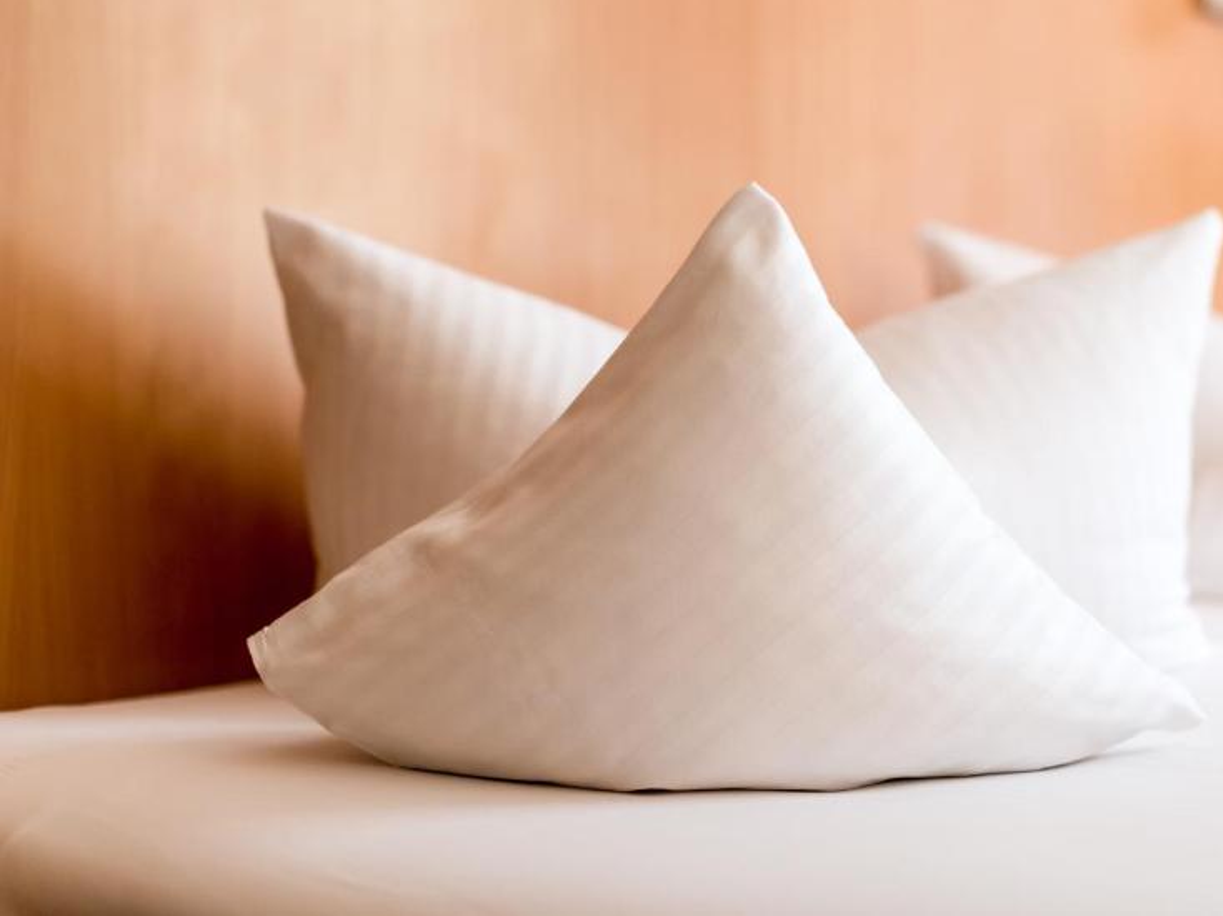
Could you estimate how far the white pillow at [715, 577] is from the camera in feet? Round it. Tell me briefly.

Looks like 6 feet.

Compared with the surface at [1160, 130], is the triangular folded pillow at [960, 367] farther from the camera?

no

Find out if the surface at [489, 238] is farther than 20 feet from the camera

no

Depth of the surface at [604, 95] from the viewer in feet? Round it. Tell me briefly.

About 8 feet from the camera.

Find the distance between the surface at [1040, 682] and the camera. [feet] Round it. Answer in a sentence.

Its depth is about 6 feet.

